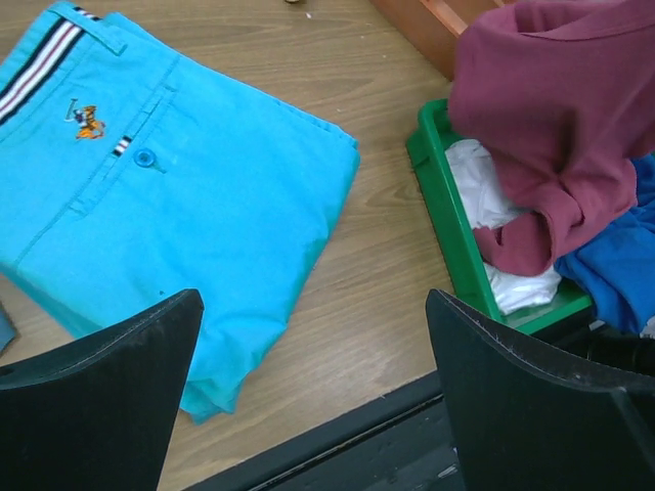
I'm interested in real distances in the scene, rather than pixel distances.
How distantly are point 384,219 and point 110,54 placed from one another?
28.7 cm

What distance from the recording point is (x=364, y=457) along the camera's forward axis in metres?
0.373

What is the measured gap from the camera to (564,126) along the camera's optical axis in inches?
14.09

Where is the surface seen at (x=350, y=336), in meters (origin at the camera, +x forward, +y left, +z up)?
(0.389, -0.020, -0.083)

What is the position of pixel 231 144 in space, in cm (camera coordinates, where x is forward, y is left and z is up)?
(35.4, 8.7, 9.3)

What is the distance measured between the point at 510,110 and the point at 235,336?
30.9 cm

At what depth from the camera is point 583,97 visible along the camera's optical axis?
1.081 ft

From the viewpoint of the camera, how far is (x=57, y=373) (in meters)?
0.076

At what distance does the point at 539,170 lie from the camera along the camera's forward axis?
1.338 ft

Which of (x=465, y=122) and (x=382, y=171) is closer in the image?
(x=465, y=122)

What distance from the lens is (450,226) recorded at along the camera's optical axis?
40.6cm

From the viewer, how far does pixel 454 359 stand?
11.8 cm

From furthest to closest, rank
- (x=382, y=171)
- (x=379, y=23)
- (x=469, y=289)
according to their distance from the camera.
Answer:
(x=379, y=23) → (x=382, y=171) → (x=469, y=289)

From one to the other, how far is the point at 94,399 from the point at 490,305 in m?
0.357

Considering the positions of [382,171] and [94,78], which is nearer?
[94,78]

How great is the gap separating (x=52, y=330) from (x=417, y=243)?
13.41 inches

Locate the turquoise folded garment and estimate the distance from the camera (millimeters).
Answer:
(165, 195), 331 millimeters

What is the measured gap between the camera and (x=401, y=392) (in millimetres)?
399
